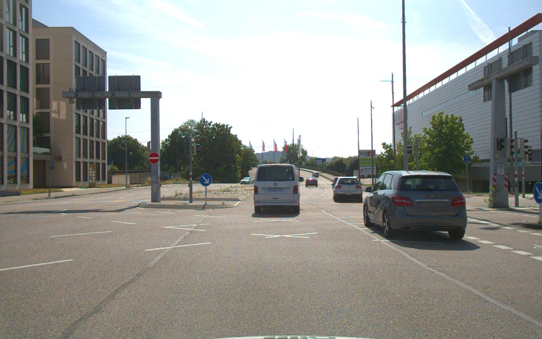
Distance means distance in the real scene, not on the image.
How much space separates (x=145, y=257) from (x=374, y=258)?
414 centimetres

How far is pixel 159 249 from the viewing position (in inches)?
362

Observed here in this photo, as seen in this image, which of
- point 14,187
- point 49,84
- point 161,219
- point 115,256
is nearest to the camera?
point 115,256

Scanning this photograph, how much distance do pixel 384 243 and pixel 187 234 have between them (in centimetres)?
491

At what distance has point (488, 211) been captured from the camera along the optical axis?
1875cm

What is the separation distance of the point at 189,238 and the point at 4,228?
6.56m

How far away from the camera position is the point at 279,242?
991 cm

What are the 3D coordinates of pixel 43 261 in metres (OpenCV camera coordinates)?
(-4.12, 1.60, 8.09)

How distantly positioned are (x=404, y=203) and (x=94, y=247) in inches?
257

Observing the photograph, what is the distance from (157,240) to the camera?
1043 cm

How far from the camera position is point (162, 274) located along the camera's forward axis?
6.87 metres

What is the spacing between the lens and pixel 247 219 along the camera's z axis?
50.4 ft

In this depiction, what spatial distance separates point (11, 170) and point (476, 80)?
50013mm

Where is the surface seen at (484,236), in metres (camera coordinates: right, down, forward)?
(4.98, 1.58, 10.86)

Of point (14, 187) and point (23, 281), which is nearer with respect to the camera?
point (23, 281)

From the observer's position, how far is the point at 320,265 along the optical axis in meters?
7.35

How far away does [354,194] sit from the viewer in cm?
2708

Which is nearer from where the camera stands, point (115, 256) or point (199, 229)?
point (115, 256)

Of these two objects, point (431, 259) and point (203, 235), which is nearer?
point (431, 259)

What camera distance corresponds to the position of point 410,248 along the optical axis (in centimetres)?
899

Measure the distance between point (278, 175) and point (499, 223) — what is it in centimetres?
781

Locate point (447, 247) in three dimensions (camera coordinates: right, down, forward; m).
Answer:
(3.43, 1.54, 9.10)

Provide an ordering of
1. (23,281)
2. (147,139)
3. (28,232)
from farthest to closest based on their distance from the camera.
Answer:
1. (147,139)
2. (28,232)
3. (23,281)
